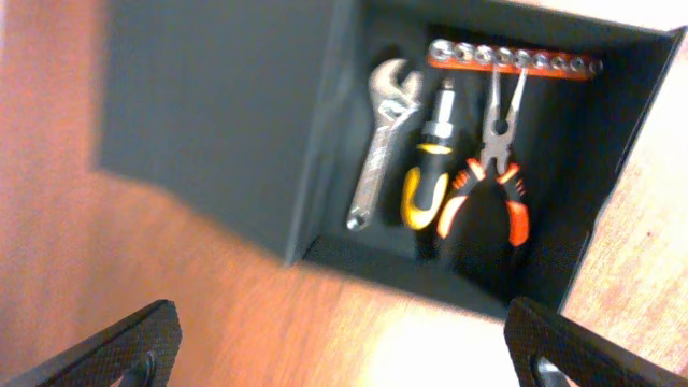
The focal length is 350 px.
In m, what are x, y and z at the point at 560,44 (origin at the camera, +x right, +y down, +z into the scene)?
(0.154, -0.107, 0.247)

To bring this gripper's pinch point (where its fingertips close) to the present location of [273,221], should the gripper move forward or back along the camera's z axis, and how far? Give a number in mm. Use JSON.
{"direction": "forward", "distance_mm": 156}

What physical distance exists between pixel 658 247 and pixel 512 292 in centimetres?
12.5

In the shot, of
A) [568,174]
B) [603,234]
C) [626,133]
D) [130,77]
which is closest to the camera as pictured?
[626,133]

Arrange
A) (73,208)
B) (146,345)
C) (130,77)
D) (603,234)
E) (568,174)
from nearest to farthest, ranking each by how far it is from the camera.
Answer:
(146,345)
(568,174)
(603,234)
(130,77)
(73,208)

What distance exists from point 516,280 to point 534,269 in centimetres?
2.6

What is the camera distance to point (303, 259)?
0.901 feet

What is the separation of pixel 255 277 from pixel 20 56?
12.75 inches

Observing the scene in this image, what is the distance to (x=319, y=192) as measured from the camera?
0.922 feet

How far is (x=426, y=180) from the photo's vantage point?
0.28 m

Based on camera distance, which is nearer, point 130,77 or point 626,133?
point 626,133

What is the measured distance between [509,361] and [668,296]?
142 mm

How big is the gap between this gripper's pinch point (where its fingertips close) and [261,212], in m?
0.17

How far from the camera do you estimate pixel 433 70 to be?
11.22 inches

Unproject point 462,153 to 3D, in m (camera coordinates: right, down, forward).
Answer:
(0.100, -0.034, 0.294)

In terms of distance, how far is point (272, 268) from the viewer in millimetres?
347

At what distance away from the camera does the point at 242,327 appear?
0.37 metres

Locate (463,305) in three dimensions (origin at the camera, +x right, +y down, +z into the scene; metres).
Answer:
(0.085, 0.080, 0.249)

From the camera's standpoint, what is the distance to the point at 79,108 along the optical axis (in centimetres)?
34.8

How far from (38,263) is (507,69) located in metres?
0.53

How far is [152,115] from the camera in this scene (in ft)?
1.10

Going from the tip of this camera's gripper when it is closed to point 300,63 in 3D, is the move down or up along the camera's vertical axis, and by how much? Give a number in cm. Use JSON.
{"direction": "up", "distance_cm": 11.9}

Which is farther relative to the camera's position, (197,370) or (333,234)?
(197,370)

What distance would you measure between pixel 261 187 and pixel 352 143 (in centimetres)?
9.3

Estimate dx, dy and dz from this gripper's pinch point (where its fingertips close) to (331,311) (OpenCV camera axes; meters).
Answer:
(-0.012, 0.083, 0.251)

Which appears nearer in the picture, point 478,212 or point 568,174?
point 568,174

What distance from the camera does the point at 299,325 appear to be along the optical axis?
35.5 centimetres
